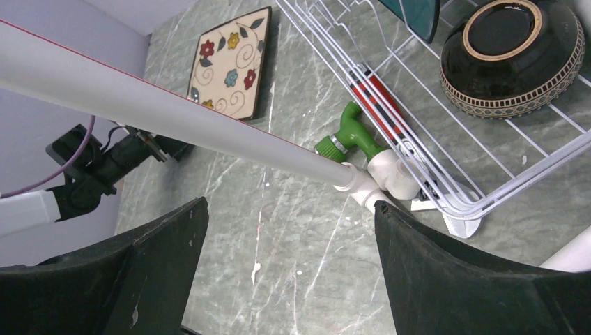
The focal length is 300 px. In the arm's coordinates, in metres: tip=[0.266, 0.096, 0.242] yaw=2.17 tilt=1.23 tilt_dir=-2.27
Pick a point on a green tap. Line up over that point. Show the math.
Green tap: pixel (351, 136)
Spot straight below the gripper: (426, 227)
Error right in the image ≈ -0.070 m
Error up in the image ≈ 0.112 m
Image right, in the arm's axes = (cos(yaw), sin(yaw)) = (cos(2.17), sin(2.17)) = (-0.564, 0.826)
Image up, in the arm's axes = (-sin(yaw), cos(yaw)) = (-0.826, -0.564)
Move = error right · image right + error up · image up = -0.070 · (-0.564, 0.826) + 0.112 · (-0.826, -0.564) = (-0.053, -0.121) m
Goal = tip + move = (0.266, 0.096) + (-0.053, -0.121) = (0.213, -0.025) m
Length of the move = √((-0.053)² + (-0.121)²) = 0.132 m
Already lined up (within 0.02 m)? 0.132 ≥ 0.02, so no
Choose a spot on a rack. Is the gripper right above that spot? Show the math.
Rack: pixel (316, 17)
Spot straight below the gripper: (426, 227)
Error right in the image ≈ -0.131 m
Error up in the image ≈ 0.337 m
Image right, in the arm's axes = (cos(yaw), sin(yaw)) = (cos(2.17), sin(2.17)) = (-0.564, 0.826)
Image up, in the arm's axes = (-sin(yaw), cos(yaw)) = (-0.826, -0.564)
Move = error right · image right + error up · image up = -0.131 · (-0.564, 0.826) + 0.337 · (-0.826, -0.564) = (-0.204, -0.298) m
Goal = tip + move = (0.266, 0.096) + (-0.204, -0.298) = (0.062, -0.202) m
Length of the move = √((-0.204)² + (-0.298)²) = 0.361 m
Lined up (within 0.02 m)? 0.361 ≥ 0.02, so no
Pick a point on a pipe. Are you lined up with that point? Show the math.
Pipe: pixel (50, 73)
Spot straight below the gripper: (426, 227)
Error right in the image ≈ -0.051 m
Error up in the image ≈ 0.047 m
Image right, in the arm's axes = (cos(yaw), sin(yaw)) = (cos(2.17), sin(2.17)) = (-0.564, 0.826)
Image up, in the arm's axes = (-sin(yaw), cos(yaw)) = (-0.826, -0.564)
Move = error right · image right + error up · image up = -0.051 · (-0.564, 0.826) + 0.047 · (-0.826, -0.564) = (-0.010, -0.069) m
Goal = tip + move = (0.266, 0.096) + (-0.010, -0.069) = (0.256, 0.027) m
Length of the move = √((-0.010)² + (-0.069)²) = 0.070 m
Lined up (within 0.02 m)? 0.070 ≥ 0.02, so no
